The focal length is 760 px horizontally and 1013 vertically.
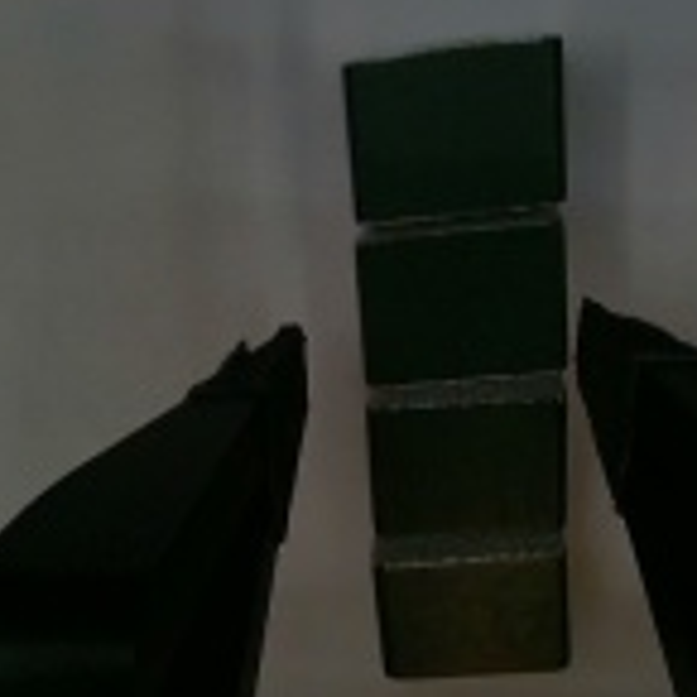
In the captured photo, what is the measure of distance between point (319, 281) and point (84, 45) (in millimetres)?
62

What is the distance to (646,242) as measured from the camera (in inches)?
6.00

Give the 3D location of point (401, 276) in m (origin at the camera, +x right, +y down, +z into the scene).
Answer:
(0.010, -0.010, 0.135)

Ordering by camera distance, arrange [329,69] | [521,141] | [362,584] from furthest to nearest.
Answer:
[362,584] > [329,69] > [521,141]

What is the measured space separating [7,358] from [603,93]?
0.460 ft

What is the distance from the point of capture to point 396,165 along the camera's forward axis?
0.435ft

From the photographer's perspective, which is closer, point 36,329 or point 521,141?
point 521,141

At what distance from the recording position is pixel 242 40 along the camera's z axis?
0.507 feet

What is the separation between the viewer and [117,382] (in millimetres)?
178

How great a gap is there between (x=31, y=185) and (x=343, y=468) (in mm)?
84

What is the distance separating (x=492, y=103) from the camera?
128 millimetres

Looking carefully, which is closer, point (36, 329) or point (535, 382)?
point (535, 382)

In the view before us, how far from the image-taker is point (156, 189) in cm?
16.5

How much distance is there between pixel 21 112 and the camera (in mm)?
166

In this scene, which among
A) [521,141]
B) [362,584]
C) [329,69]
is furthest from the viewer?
[362,584]

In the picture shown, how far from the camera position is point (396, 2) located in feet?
0.485

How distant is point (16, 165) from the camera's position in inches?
6.64

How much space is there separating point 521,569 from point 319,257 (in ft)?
0.207

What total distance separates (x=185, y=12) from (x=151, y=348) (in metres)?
0.056

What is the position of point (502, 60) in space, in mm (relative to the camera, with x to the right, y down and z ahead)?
(27, -37, 126)

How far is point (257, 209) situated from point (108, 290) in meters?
0.038

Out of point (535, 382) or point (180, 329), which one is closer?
point (535, 382)

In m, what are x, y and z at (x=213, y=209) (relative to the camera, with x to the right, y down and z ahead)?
(-0.029, -0.023, 0.164)
